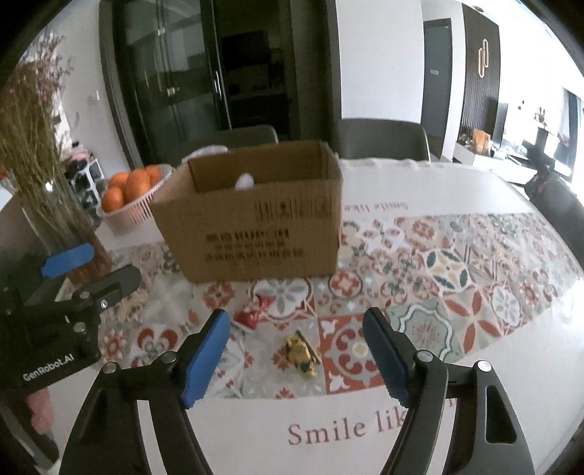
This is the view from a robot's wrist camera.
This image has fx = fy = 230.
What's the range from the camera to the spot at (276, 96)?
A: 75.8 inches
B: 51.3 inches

B: 51.3 inches

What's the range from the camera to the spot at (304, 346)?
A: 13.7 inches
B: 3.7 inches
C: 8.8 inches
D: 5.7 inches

C: 8.8 inches

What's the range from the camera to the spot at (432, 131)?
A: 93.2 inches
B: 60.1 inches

A: 93.2 inches

